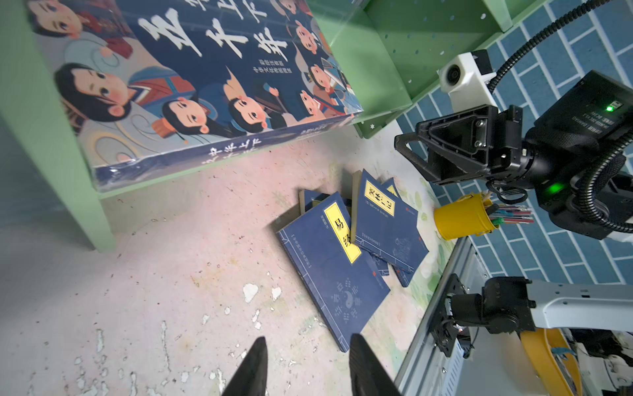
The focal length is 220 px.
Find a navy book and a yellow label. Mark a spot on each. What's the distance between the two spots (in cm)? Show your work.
Navy book: at (348, 290), depth ≈ 33.5 cm
Yellow label: at (332, 212), depth ≈ 35.0 cm
Offset across the image ≈ 11.2 cm
Depth offset = 35.0 - 33.5 = 1.5 cm
Distance = sqrt(offset across the image^2 + depth offset^2) = sqrt(11.2^2 + 1.5^2) = 11.3 cm
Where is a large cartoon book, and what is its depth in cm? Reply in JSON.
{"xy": [190, 83], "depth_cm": 13.4}
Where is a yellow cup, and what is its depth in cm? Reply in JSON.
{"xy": [462, 219], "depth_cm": 56.0}
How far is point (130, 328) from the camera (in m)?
0.20
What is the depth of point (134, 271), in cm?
21.3
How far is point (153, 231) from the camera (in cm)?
23.1
